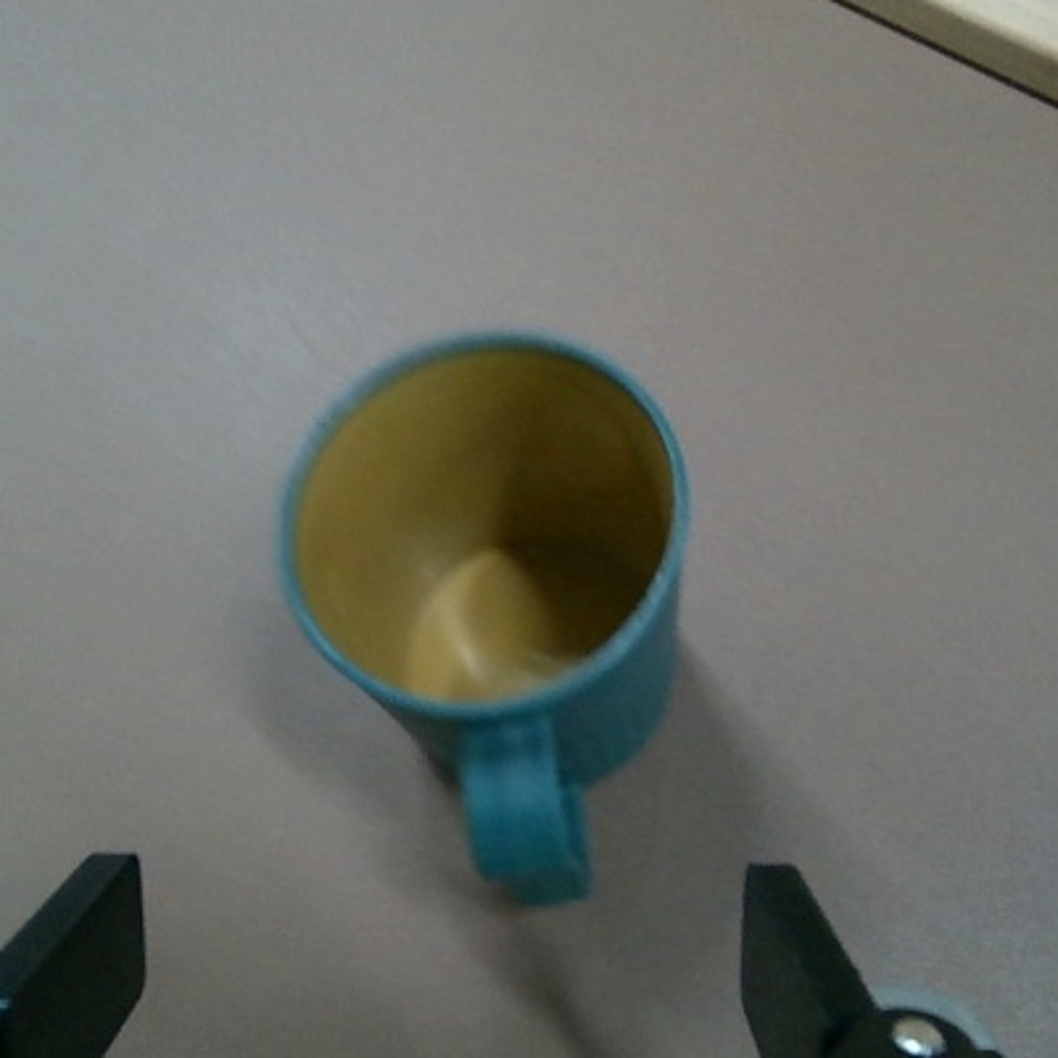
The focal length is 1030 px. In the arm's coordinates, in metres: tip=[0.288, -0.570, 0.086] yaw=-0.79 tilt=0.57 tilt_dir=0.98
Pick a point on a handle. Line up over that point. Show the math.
Handle: pixel (521, 808)
Going straight down, the gripper lands at: (522, 963)
Gap right in the image ~ 0.011 m
Gap up in the image ~ 0.020 m
Image right, in the arm's axes = (cos(yaw), sin(yaw)) = (cos(-0.79), sin(-0.79)) = (0.704, -0.710)
Image up, in the arm's axes = (-sin(yaw), cos(yaw)) = (0.710, 0.704)
Move = gap right * image right + gap up * image up = 0.011 * (0.704, -0.710) + 0.020 * (0.710, 0.704) = (0.022, 0.006) m
Goal = tip + move = (0.288, -0.570) + (0.022, 0.006) = (0.310, -0.564) m
Distance to move = sqrt(0.022**2 + 0.006**2) = 0.023 m
Lined up already (within 0.02 m)? 0.023 >= 0.02, so no
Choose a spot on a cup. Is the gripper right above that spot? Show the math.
Cup: pixel (486, 521)
Going straight down, the gripper lands at: (522, 963)
Gap right in the image ~ -0.005 m
Gap up in the image ~ 0.112 m
Image right, in the arm's axes = (cos(yaw), sin(yaw)) = (cos(-0.79), sin(-0.79)) = (0.704, -0.710)
Image up, in the arm's axes = (-sin(yaw), cos(yaw)) = (0.710, 0.704)
Move = gap right * image right + gap up * image up = -0.005 * (0.704, -0.710) + 0.112 * (0.710, 0.704) = (0.076, 0.082) m
Goal = tip + move = (0.288, -0.570) + (0.076, 0.082) = (0.364, -0.488) m
Distance to move = sqrt(0.076**2 + 0.082**2) = 0.112 m
Lined up (within 0.02 m)? 0.112 >= 0.02, so no
